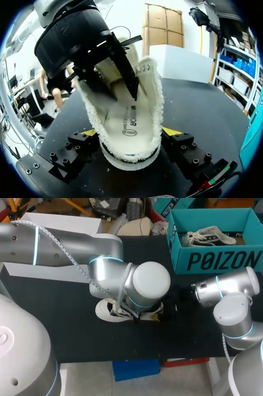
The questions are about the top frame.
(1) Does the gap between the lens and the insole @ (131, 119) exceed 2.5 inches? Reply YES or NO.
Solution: YES.
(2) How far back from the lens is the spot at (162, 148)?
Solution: 0.103 meters.
